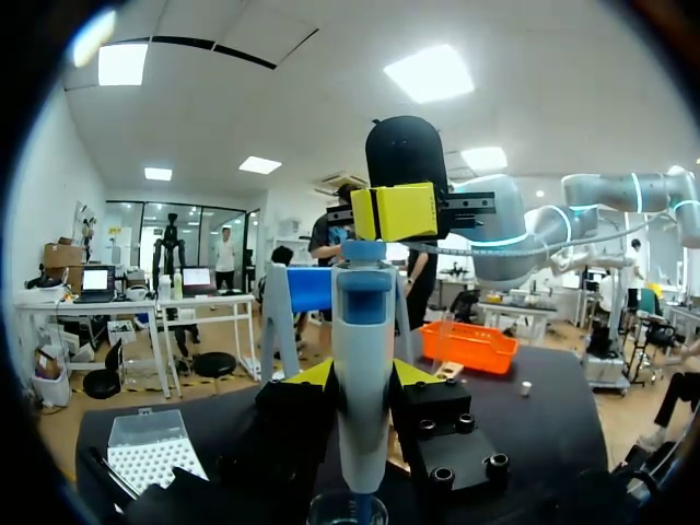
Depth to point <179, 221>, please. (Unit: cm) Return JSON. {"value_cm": 417.7}
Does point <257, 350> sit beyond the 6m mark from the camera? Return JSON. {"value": false}
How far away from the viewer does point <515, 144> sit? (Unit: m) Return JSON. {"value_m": 2.150}
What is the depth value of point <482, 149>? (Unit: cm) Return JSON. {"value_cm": 243.8}
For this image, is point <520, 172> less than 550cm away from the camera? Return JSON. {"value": true}
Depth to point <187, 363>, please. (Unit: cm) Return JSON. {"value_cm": 167.9}
